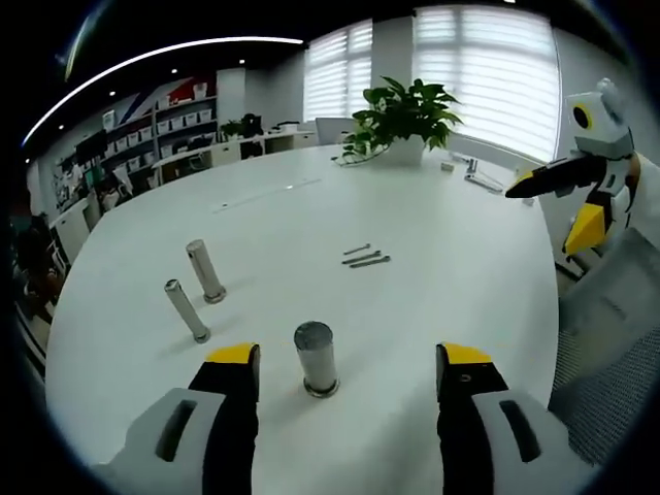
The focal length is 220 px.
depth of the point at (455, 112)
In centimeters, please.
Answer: Its depth is about 176.0 centimeters.
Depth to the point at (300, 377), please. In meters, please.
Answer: Maybe 0.140 meters.
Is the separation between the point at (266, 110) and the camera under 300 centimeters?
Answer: no
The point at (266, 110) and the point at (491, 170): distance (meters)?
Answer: 5.344 meters
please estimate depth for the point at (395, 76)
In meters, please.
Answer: It's about 2.007 meters away.
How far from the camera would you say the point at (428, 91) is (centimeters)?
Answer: Close to 59.4 centimeters.
